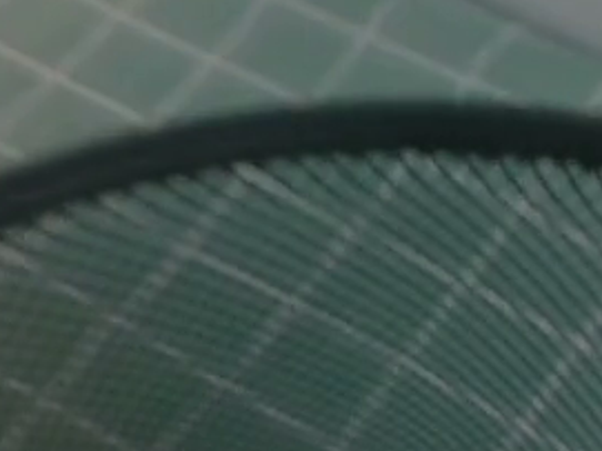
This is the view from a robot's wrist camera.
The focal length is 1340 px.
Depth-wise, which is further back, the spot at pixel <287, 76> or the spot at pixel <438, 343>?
The spot at pixel <287, 76>
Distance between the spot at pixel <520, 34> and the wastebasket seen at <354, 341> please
156 mm
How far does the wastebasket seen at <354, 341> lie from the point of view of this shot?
511 mm
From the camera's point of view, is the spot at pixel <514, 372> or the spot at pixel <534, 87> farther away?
The spot at pixel <534, 87>
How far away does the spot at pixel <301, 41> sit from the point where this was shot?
608 mm
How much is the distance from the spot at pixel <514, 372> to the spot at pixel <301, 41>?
193 mm
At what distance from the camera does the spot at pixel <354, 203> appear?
552 mm
